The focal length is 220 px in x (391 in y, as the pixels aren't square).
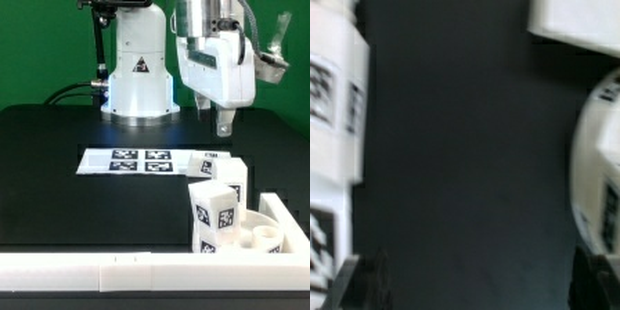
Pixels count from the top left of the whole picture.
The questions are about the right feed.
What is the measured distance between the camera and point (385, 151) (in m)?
0.186

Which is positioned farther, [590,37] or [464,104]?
[464,104]

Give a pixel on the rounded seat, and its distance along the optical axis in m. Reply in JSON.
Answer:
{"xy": [600, 180], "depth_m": 0.160}

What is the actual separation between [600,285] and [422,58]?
0.485ft

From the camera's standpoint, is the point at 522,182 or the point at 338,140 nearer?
the point at 338,140

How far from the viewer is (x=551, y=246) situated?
20.4 centimetres

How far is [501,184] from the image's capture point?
193 mm

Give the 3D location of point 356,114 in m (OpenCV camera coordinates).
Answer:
(-0.082, -0.016, 0.163)

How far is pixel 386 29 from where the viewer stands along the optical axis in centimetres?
17.2

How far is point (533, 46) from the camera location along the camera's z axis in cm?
17.8

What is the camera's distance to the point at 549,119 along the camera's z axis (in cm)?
18.7

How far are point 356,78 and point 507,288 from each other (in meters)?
0.164

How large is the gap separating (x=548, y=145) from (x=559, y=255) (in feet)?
0.201

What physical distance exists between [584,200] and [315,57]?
0.204m

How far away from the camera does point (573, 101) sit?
0.185m

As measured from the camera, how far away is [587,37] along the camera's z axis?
0.151 m

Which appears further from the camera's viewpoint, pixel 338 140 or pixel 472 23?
pixel 472 23

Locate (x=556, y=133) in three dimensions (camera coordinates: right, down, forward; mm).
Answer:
(77, -9, 188)
